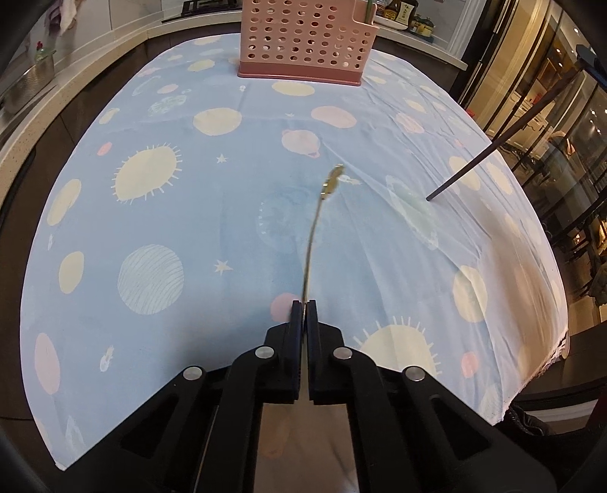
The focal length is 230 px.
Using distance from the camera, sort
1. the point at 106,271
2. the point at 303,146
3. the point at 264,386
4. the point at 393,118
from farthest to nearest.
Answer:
the point at 393,118 > the point at 303,146 > the point at 106,271 > the point at 264,386

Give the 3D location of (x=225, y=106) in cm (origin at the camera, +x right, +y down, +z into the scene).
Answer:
(-8.5, -15.1, 21.0)

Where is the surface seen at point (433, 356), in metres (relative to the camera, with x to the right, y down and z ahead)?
(0.085, 0.072, 0.123)

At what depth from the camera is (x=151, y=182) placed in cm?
15.3

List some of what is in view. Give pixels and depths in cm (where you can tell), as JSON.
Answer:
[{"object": "blue tablecloth", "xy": [190, 226], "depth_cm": 14.1}, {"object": "pink perforated utensil holder", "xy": [307, 42]}, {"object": "thin gold spoon", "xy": [315, 223], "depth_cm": 15.6}]

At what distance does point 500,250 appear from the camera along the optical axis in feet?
0.586

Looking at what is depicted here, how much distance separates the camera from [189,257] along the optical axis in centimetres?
13.2

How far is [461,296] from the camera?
0.147 metres

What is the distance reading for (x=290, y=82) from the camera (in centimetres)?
25.7

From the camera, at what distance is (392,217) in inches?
6.70

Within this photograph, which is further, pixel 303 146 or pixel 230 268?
pixel 303 146

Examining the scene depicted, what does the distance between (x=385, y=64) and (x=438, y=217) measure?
457mm

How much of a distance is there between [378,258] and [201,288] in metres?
0.113

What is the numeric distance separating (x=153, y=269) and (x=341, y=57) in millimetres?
337

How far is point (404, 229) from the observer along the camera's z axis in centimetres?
16.6

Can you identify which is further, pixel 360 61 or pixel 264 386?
pixel 360 61

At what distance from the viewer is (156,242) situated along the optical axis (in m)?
0.132

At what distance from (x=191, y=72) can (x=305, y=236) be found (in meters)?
0.332
